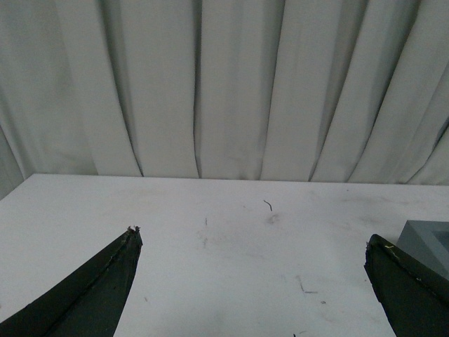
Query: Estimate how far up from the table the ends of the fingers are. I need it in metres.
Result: 0.264
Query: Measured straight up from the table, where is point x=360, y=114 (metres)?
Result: 0.168
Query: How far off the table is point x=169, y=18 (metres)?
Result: 0.314
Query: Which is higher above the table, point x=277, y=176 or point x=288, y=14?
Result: point x=288, y=14
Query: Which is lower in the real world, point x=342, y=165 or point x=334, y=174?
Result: point x=334, y=174
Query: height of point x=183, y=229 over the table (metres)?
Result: 0.000
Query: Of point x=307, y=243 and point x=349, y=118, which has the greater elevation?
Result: point x=349, y=118
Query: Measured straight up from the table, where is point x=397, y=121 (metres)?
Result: 0.159
